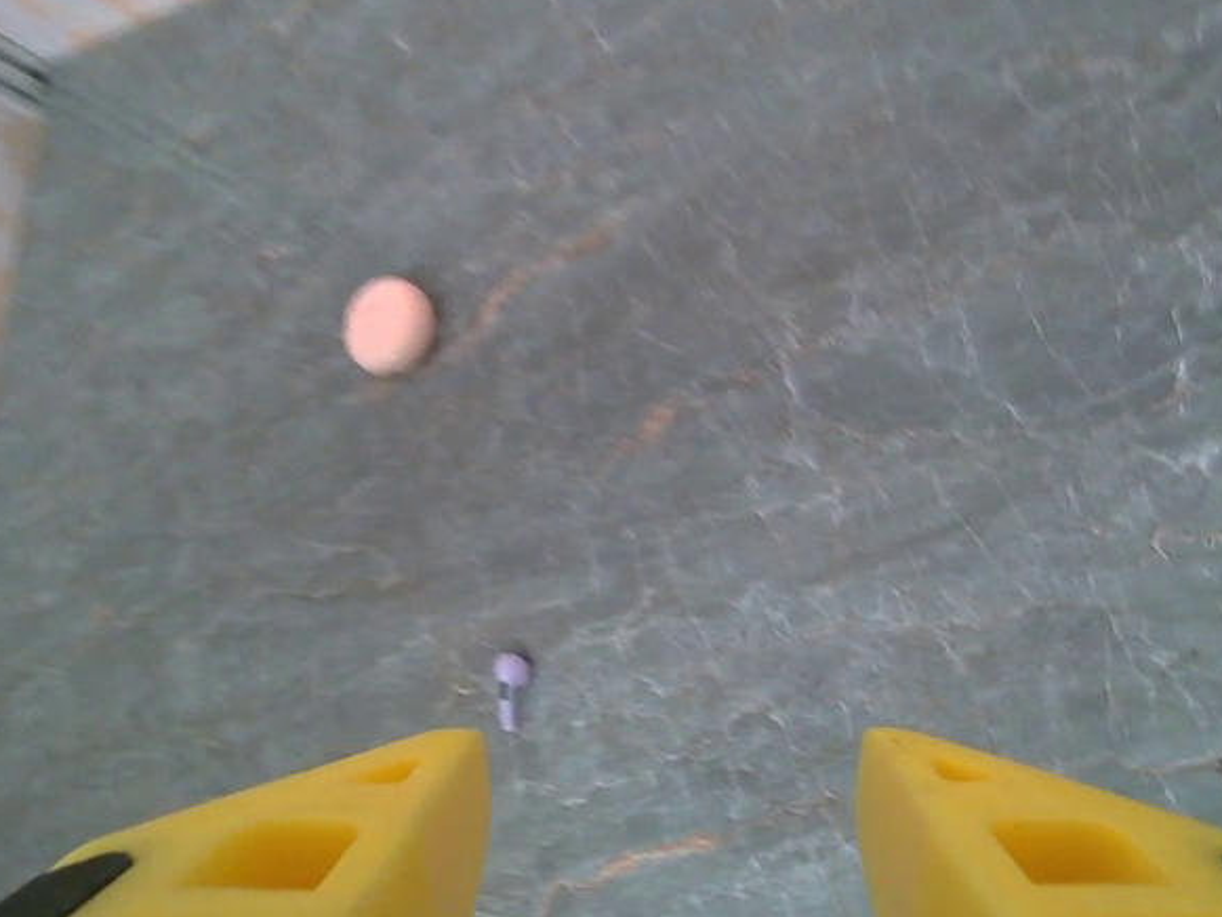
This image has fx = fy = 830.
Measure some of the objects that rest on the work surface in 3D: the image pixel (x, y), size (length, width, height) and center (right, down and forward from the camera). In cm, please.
1. pink round object: [390, 324]; [4.7, 4.7, 2.0]; [-10.9, -6.6, 42.7] cm

